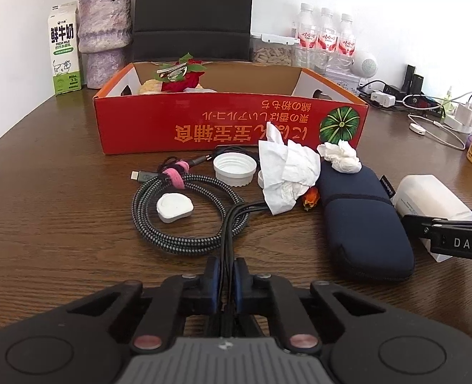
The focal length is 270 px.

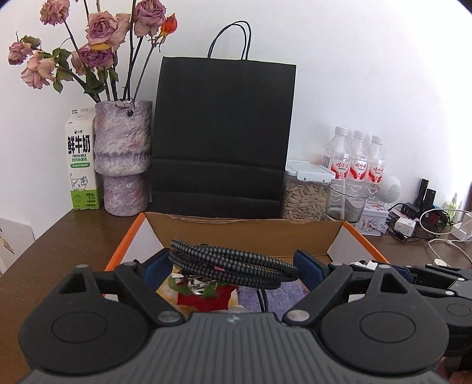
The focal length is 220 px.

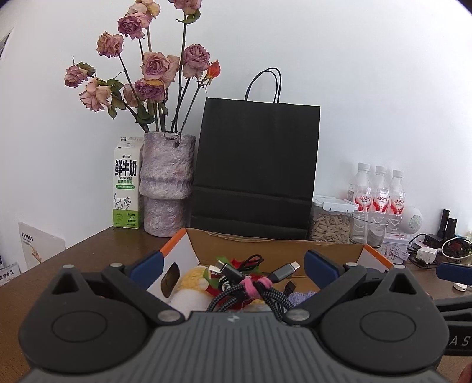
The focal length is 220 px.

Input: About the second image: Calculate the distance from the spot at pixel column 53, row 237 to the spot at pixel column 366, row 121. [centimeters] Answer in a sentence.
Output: Measured in 3D, the distance from the spot at pixel column 53, row 237 to the spot at pixel column 366, row 121 is 77.5 centimetres.
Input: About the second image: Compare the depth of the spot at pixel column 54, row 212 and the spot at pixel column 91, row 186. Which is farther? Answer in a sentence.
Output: Between the spot at pixel column 54, row 212 and the spot at pixel column 91, row 186, the object deeper in the scene is the spot at pixel column 54, row 212.
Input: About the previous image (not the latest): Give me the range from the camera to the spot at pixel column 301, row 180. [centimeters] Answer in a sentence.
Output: The spot at pixel column 301, row 180 has a depth from the camera of 41.3 centimetres.
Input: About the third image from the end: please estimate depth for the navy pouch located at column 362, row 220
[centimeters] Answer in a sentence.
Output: The navy pouch located at column 362, row 220 sits 18.4 centimetres from the camera.
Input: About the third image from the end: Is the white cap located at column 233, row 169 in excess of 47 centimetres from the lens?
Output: nope
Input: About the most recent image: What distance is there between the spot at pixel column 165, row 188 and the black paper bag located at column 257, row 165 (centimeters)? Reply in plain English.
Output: Straight-line distance, the spot at pixel column 165, row 188 to the black paper bag located at column 257, row 165: 20.4 centimetres.
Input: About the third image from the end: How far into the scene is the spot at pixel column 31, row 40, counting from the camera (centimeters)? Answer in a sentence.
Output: Looking through the camera, the spot at pixel column 31, row 40 is about 49.0 centimetres away.
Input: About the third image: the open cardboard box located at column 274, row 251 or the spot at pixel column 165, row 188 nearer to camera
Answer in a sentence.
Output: Between the spot at pixel column 165, row 188 and the open cardboard box located at column 274, row 251, the nearer to the camera turns out to be the open cardboard box located at column 274, row 251.
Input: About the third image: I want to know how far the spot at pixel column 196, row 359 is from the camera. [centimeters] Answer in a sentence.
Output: Along the camera's viewing axis, the spot at pixel column 196, row 359 is 4.1 centimetres out.
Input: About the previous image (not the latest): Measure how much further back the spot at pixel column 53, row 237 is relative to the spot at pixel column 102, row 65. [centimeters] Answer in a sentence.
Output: From the camera, the spot at pixel column 53, row 237 is more distant than the spot at pixel column 102, row 65 by 4.6 centimetres.
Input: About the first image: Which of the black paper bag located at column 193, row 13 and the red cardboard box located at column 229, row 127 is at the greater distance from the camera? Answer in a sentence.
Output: Out of the black paper bag located at column 193, row 13 and the red cardboard box located at column 229, row 127, the one further from the camera is the black paper bag.
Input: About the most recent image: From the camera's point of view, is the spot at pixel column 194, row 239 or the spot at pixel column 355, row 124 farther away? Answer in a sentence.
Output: For the spot at pixel column 355, row 124 versus the spot at pixel column 194, row 239, the deeper object is the spot at pixel column 355, row 124.
